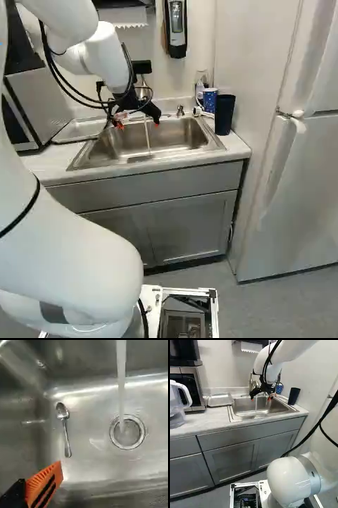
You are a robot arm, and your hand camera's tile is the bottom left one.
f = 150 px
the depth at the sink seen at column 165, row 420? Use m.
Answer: 0.437 m
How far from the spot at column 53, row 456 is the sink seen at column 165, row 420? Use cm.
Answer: 36.3 cm
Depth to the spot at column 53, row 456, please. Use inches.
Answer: 19.2 in
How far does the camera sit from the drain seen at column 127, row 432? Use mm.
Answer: 466 mm
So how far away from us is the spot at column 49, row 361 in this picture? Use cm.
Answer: 41.9 cm
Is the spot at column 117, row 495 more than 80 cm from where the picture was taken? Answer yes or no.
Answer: no
